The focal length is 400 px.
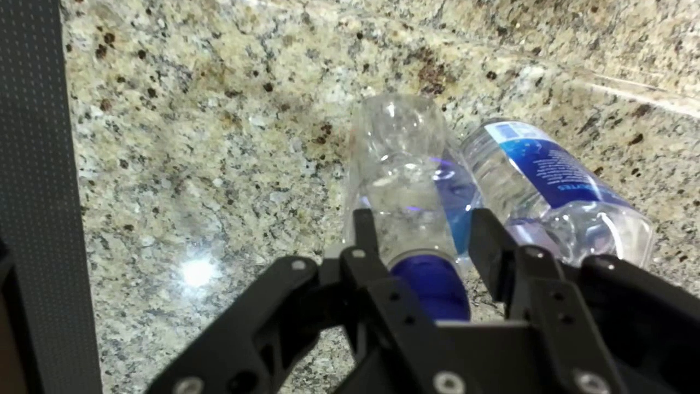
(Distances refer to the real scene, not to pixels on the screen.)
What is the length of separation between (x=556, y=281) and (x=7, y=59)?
1.55 m

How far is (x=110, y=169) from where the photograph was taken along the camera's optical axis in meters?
0.30

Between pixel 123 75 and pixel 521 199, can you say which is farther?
pixel 123 75

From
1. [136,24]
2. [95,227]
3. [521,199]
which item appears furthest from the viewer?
[95,227]

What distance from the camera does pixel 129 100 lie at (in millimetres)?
276

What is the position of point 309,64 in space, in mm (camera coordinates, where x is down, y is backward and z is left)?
(-90, -269, 29)

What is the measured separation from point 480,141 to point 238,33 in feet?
0.57

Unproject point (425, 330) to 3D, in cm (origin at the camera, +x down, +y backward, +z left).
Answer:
(2.8, -8.5, -1.5)

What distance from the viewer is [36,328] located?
1698 mm

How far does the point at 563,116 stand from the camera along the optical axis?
0.29 meters

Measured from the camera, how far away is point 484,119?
294 mm

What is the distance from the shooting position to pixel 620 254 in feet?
0.61

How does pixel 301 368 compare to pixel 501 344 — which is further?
pixel 301 368

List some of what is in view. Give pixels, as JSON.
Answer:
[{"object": "bottle", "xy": [404, 169]}]

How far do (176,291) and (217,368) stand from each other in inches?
12.50

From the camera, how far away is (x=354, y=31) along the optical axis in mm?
260

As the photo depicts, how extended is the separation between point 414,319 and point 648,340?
6.8cm

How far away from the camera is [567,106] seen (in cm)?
29.2
